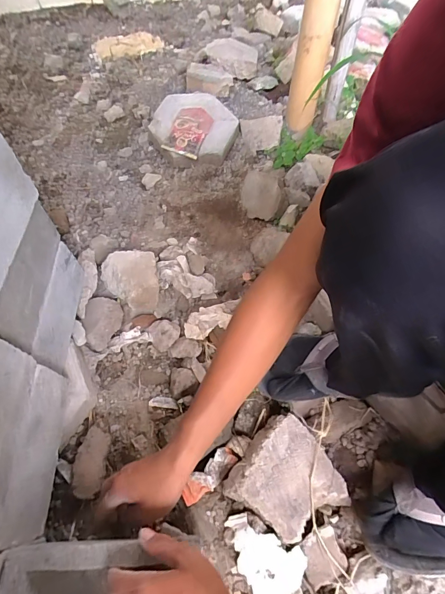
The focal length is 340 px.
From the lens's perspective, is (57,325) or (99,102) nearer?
(57,325)

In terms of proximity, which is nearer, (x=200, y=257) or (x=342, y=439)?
(x=342, y=439)

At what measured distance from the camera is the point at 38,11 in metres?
1.21

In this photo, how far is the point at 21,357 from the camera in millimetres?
409

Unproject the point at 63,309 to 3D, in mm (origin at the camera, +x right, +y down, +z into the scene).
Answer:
(-251, 20, 541)

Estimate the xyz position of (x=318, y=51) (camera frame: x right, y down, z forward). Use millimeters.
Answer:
(239, -612, 857)

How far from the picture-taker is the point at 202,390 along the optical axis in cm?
41.7

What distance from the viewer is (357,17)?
786 millimetres

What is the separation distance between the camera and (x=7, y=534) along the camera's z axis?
14.67 inches

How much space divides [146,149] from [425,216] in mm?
843

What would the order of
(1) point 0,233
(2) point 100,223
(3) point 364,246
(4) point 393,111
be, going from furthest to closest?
(2) point 100,223 → (1) point 0,233 → (4) point 393,111 → (3) point 364,246

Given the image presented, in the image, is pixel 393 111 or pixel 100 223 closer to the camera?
pixel 393 111

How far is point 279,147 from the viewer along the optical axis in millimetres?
879

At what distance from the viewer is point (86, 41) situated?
44.18 inches

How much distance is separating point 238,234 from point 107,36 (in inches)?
35.53

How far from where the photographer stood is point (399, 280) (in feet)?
0.54

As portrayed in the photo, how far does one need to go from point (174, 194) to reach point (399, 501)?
0.70 metres

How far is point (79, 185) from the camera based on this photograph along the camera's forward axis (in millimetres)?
803

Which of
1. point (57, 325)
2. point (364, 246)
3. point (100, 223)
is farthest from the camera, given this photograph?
point (100, 223)

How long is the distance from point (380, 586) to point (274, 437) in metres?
0.21

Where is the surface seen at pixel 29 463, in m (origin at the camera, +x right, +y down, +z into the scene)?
(-0.237, 0.204, 0.420)

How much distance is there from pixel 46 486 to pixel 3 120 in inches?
35.71

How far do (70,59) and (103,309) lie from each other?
93.1 cm
